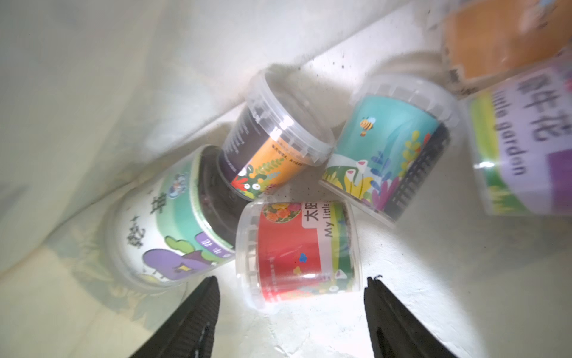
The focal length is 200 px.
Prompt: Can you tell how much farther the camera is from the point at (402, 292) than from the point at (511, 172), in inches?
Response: Around 2.4 inches, I think.

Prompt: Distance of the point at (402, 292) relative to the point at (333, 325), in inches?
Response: Close to 2.2 inches.

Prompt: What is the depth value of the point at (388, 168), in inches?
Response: Roughly 4.4 inches from the viewpoint.

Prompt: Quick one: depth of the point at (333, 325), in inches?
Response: Around 6.0 inches.

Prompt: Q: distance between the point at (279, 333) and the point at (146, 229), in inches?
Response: Around 5.0 inches, point to point.

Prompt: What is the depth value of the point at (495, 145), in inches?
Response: 3.2 inches from the camera.

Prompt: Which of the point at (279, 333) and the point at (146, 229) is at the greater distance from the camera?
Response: The point at (279, 333), by depth.

